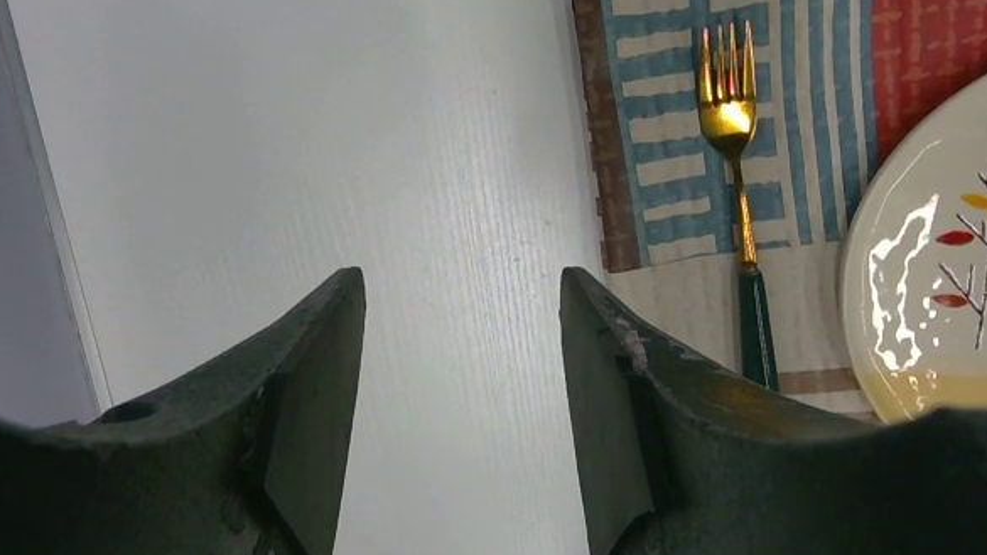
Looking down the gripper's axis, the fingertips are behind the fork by 14.0cm.
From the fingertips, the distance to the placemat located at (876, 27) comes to 22.9cm.
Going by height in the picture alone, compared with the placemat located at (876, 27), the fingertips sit lower.
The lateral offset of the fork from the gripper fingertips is 11.5cm right.
